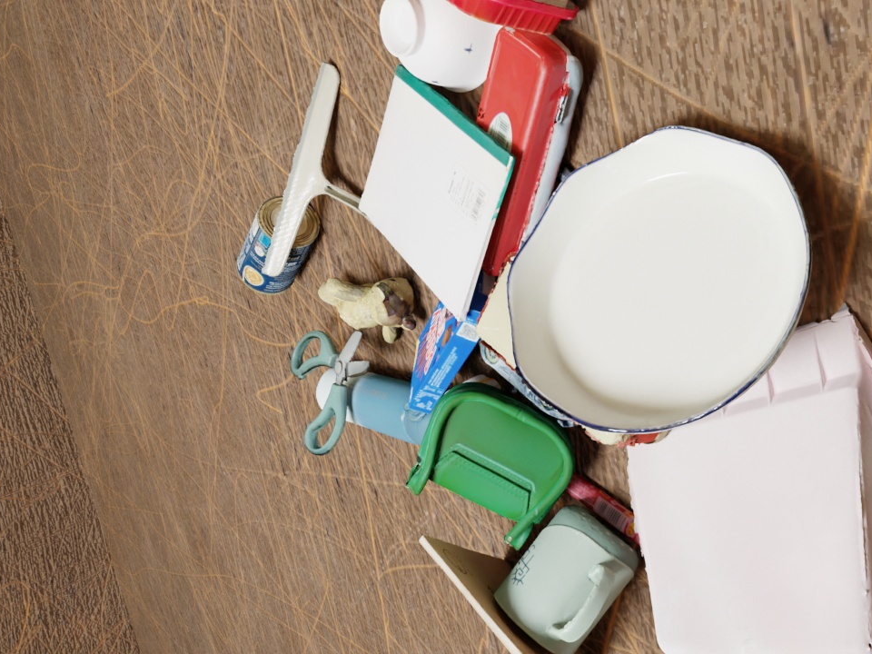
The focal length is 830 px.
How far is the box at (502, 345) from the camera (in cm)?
63.6
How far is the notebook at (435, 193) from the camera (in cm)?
73.0
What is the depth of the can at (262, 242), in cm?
100.7
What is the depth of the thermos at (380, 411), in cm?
91.8
